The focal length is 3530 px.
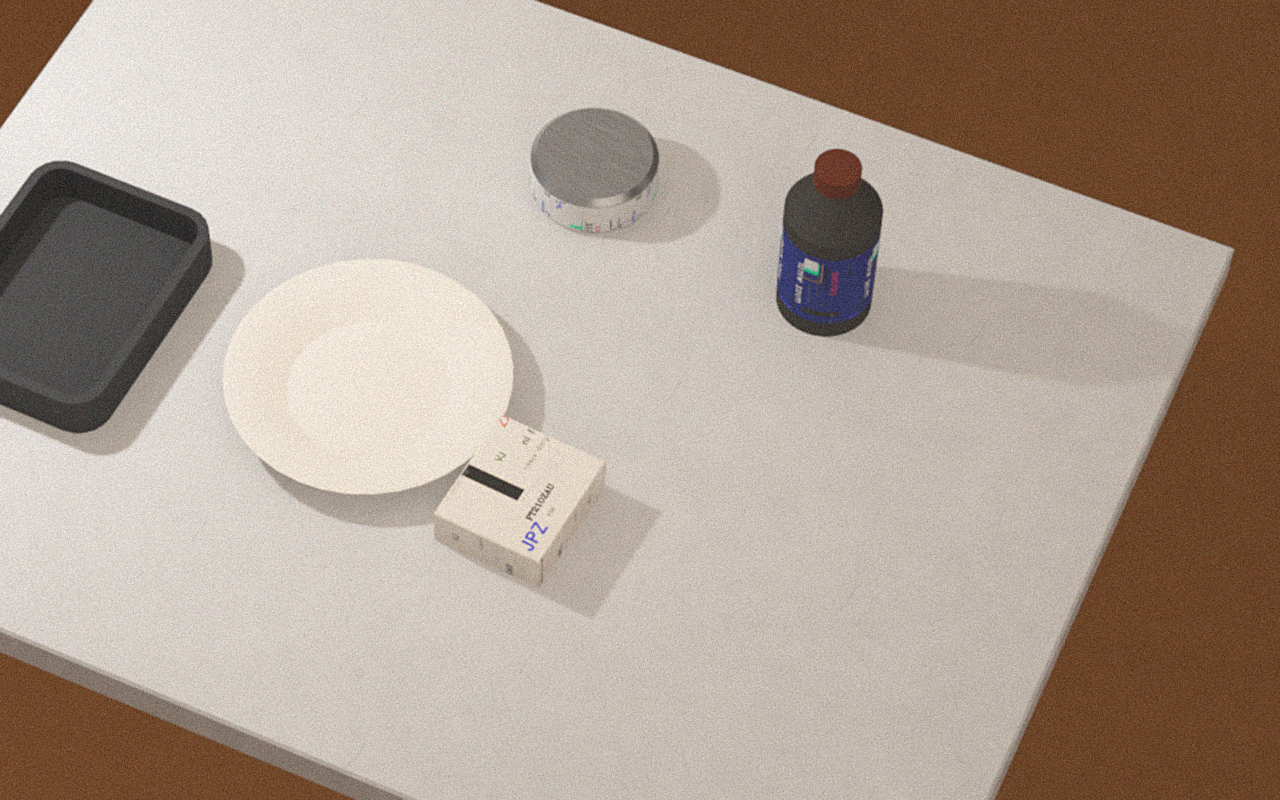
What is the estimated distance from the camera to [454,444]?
7.256 feet

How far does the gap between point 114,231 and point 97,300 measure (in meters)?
0.057

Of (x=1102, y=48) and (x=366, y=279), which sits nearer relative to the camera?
(x=366, y=279)

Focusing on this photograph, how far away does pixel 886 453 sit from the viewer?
87.89 inches

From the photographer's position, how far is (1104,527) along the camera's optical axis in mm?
2204

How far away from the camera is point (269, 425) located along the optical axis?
2.219 meters

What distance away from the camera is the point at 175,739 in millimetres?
3171

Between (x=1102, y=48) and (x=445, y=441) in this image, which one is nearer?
(x=445, y=441)

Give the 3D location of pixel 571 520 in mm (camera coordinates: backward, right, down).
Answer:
(-2171, -42, 74)

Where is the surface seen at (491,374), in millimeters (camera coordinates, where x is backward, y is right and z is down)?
(-2242, -94, -16)

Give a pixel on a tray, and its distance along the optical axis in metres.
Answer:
(89,290), 2.288 metres

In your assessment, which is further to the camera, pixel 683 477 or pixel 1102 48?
pixel 1102 48

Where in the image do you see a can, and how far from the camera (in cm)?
(594, 170), 231.5 cm

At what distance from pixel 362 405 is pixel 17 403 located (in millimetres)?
217

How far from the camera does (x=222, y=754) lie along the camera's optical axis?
316.4 centimetres

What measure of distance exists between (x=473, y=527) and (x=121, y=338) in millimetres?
281

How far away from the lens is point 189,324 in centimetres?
227.7

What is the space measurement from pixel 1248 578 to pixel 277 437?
53.30 inches

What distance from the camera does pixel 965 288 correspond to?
2.310 meters
